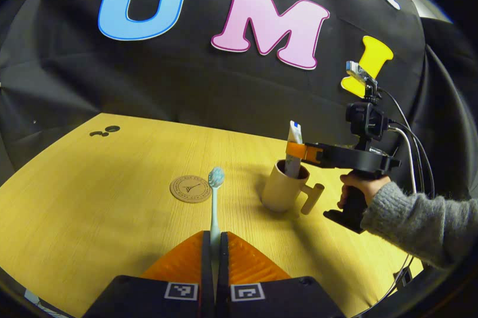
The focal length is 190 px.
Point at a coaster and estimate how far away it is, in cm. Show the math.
Location: (190, 189)
Edge pixels: (170, 189), (210, 189)
Apparent size = 210 - 170 = 40 px
Physical size: about 9.0 cm
Distance from the camera = focal length * physical size / apparent size = 190 * 9.0 / 40 = 42.8 cm
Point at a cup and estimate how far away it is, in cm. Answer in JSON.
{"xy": [282, 189], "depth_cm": 34.7}
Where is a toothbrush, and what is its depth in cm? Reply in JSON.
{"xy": [216, 175], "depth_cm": 16.7}
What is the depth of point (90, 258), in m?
0.197
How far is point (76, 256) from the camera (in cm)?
18.8
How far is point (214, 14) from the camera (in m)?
0.421
